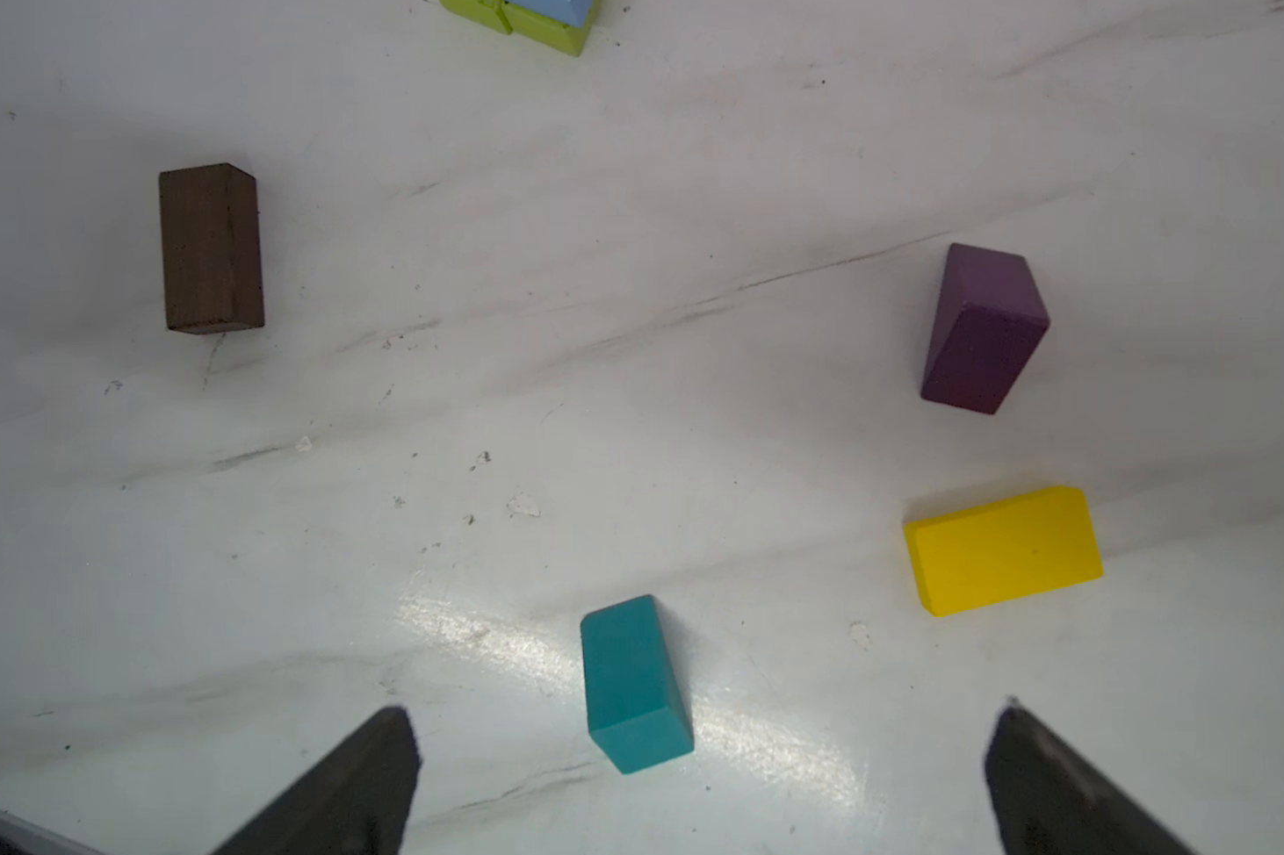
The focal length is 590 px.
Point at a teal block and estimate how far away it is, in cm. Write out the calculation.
Location: (635, 683)
Endpoints: (585, 700), (675, 672)
Apparent size = √((675 - 585)² + (700 - 672)²) = 94 px
Real size ≈ 3.3 cm
Depth = focal length × real size / apparent size = 590 × 3.3 / 94 = 20.7 cm
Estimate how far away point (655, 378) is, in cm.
23.4
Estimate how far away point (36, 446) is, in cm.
24.8
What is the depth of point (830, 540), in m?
0.227
